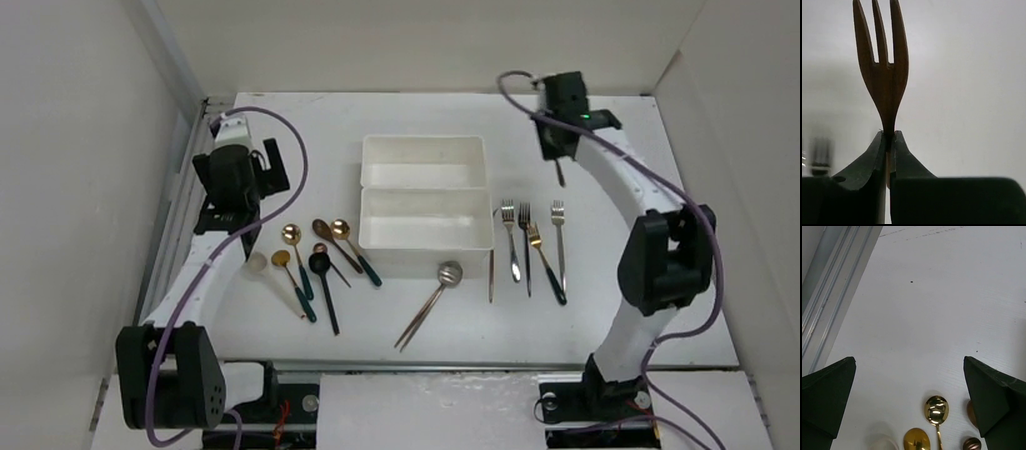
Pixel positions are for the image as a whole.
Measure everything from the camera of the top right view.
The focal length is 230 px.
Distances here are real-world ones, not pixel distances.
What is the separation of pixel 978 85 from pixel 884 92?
24.2 cm

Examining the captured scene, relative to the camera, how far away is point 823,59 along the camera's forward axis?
0.847 feet

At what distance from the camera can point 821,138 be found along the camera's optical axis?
27.3 centimetres

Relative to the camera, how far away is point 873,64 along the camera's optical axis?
12.2 centimetres

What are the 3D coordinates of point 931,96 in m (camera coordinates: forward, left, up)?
(0.315, -0.024, 0.021)

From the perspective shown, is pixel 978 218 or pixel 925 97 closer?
pixel 978 218

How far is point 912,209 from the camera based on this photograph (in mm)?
31

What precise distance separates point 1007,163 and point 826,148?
0.290 m

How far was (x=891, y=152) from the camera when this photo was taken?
0.106m

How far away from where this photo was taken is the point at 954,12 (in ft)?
0.998

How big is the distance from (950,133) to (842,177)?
0.273m

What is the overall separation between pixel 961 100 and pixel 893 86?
0.223 meters

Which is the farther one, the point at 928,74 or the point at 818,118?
the point at 928,74

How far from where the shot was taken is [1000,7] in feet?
1.073

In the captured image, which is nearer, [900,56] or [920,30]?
[900,56]

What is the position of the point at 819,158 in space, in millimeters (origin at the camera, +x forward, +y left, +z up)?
(276, 120, -58)

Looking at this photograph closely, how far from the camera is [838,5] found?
0.830 ft
